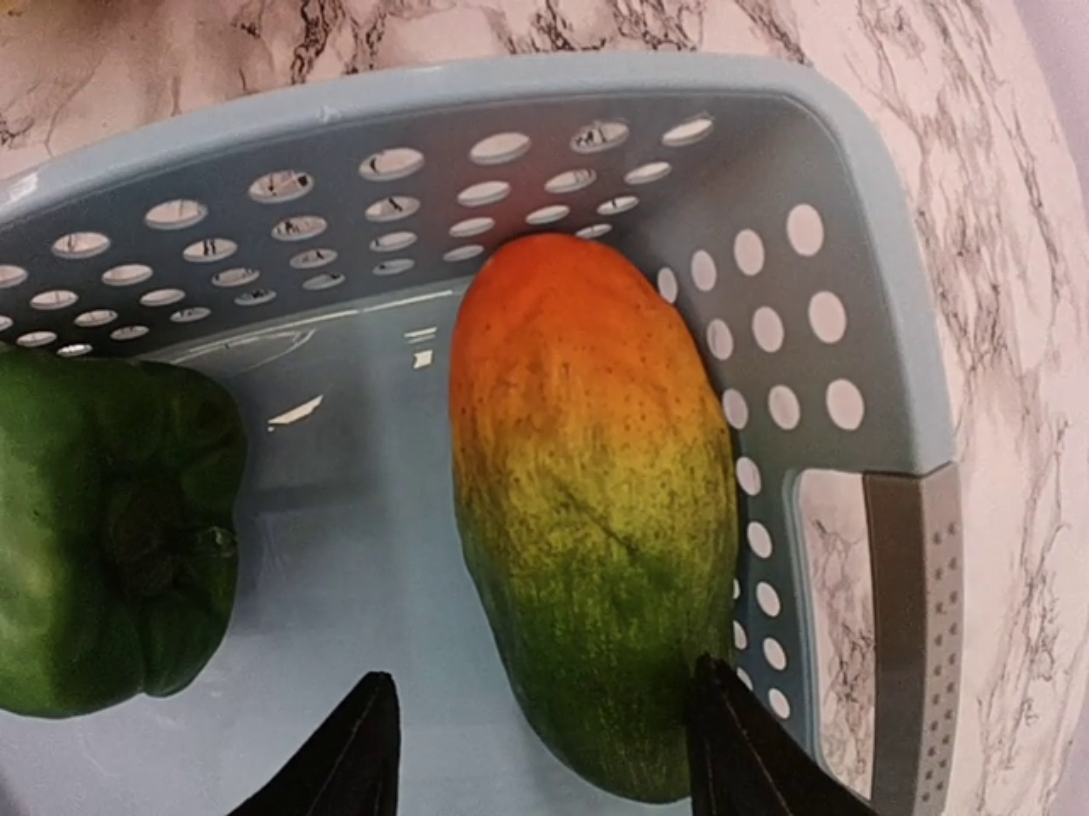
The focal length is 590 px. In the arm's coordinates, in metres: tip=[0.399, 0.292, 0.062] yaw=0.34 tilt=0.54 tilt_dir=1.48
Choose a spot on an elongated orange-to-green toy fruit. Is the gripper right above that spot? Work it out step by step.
Elongated orange-to-green toy fruit: at (587, 512)
Going straight down, the gripper lands at: (535, 696)
Offset right in the image ≈ 0.007 m
Offset up in the image ≈ 0.035 m
Image right, in the arm's axes = (cos(yaw), sin(yaw)) = (cos(0.34), sin(0.34)) = (0.943, 0.333)
Image up, in the arm's axes = (-sin(yaw), cos(yaw)) = (-0.333, 0.943)
Move = offset right × image right + offset up × image up = 0.007 × (0.943, 0.333) + 0.035 × (-0.333, 0.943) = (-0.005, 0.035) m
Goal = tip + move = (0.399, 0.292) + (-0.005, 0.035) = (0.394, 0.327) m
Distance to move = √((-0.005)² + 0.035²) = 0.035 m
Lined up (within 0.02 m)? 0.035 ≥ 0.02, so no
